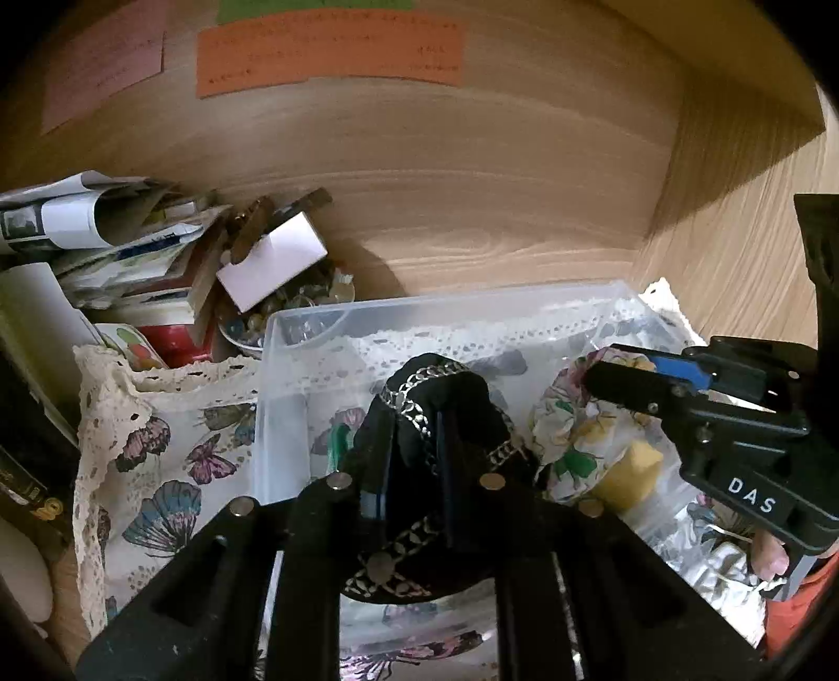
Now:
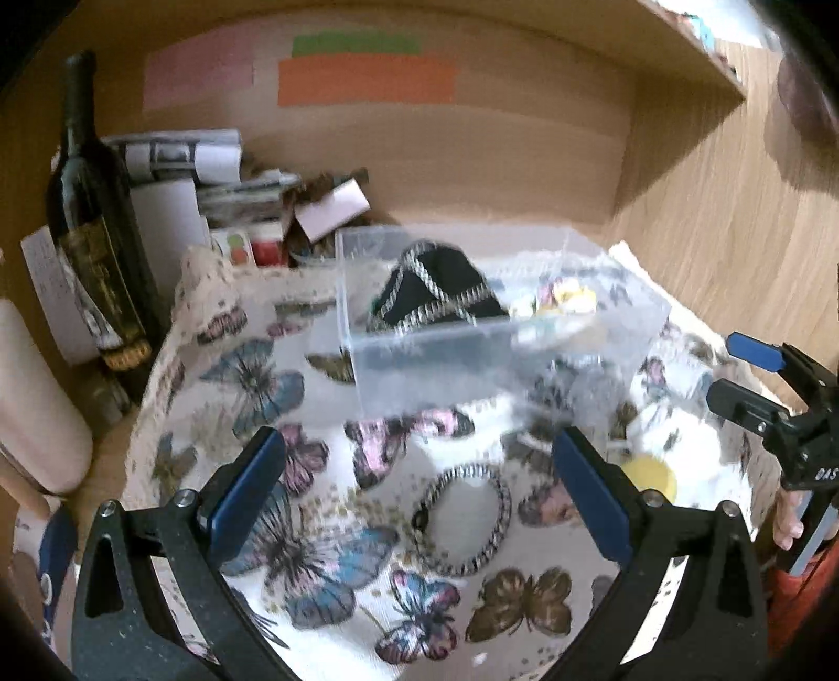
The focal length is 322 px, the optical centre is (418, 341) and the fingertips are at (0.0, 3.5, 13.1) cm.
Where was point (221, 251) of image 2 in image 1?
[115, 346]
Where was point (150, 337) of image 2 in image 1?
[58, 485]
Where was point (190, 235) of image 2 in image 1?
[69, 335]
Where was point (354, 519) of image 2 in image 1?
out of view
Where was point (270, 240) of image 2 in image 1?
[178, 324]
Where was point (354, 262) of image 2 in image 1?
[308, 345]
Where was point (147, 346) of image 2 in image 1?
[57, 502]
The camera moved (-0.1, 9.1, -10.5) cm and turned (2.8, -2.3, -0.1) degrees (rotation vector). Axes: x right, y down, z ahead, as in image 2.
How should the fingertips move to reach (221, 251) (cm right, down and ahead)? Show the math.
In image 1: (115, 346)
Lens distortion: too large to triangulate
Depth by eye ≈ 24.0 cm
Right of the camera ≈ -17.6 cm
Down from the camera ≈ -8.1 cm
From the fingertips = (right, down, depth) − fingertips = (-17.6, -8.1, 24.0) − (0.0, 3.5, 13.1) = (-17.6, -11.6, 10.9) cm
Between the fingers? no
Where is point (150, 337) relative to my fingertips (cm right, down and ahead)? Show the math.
In image 1: (58, 485)
Lens distortion: too large to triangulate
Depth by eye ≈ 18.8 cm
Right of the camera ≈ -21.1 cm
Down from the camera ≈ -0.3 cm
From the fingertips = (right, down, depth) − fingertips = (-21.1, -0.3, 18.8) − (0.0, 3.5, 13.1) = (-21.1, -3.8, 5.7) cm
Between the fingers? no
